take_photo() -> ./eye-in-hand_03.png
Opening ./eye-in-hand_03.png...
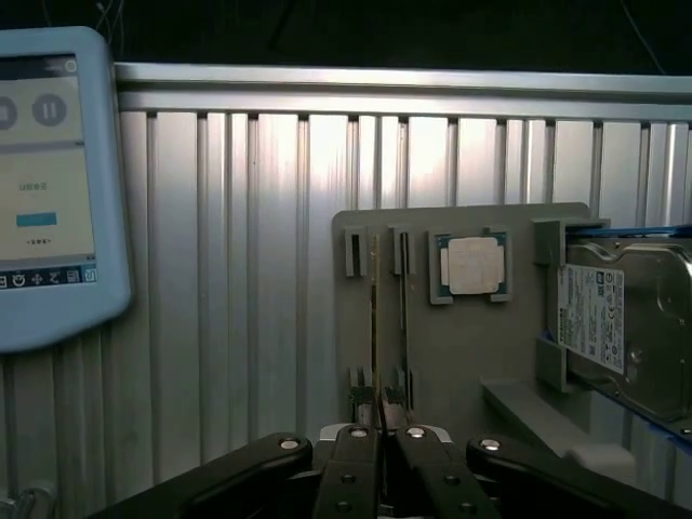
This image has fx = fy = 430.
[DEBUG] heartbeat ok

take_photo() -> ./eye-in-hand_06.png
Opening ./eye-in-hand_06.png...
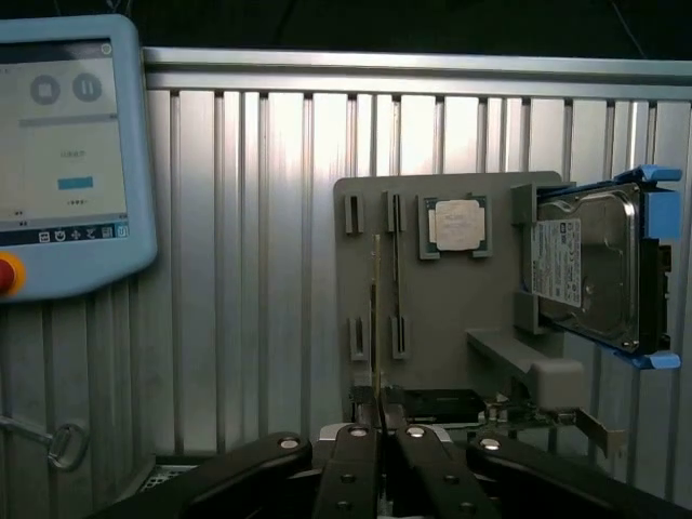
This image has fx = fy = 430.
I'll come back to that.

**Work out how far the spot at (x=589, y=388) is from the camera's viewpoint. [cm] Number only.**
40.5

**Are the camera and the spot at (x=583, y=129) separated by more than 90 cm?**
no

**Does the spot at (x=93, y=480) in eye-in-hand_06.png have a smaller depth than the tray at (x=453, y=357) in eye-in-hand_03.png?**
no

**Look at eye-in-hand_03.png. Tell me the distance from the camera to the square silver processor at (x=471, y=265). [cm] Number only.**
32.5

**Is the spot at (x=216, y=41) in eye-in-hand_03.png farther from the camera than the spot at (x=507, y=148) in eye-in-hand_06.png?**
yes

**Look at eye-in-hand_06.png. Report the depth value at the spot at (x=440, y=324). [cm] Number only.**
38.8

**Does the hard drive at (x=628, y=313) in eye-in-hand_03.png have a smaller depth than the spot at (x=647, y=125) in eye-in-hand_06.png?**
yes

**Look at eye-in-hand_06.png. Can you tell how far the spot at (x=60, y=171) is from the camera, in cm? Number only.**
34.8

